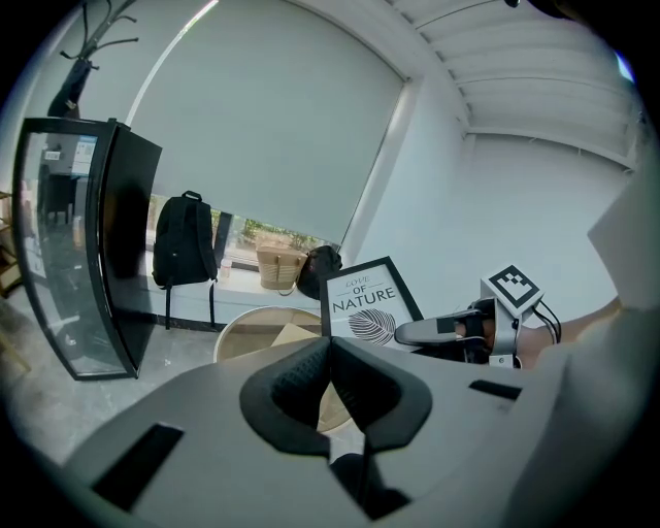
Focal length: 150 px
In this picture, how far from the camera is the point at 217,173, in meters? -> 0.763 meters.
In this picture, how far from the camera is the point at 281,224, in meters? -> 1.086 meters.
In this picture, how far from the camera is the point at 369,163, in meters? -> 1.224 meters.
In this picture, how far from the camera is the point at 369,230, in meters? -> 1.265 meters.
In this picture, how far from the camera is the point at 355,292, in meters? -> 0.266 meters.
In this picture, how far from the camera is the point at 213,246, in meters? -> 0.937 meters.
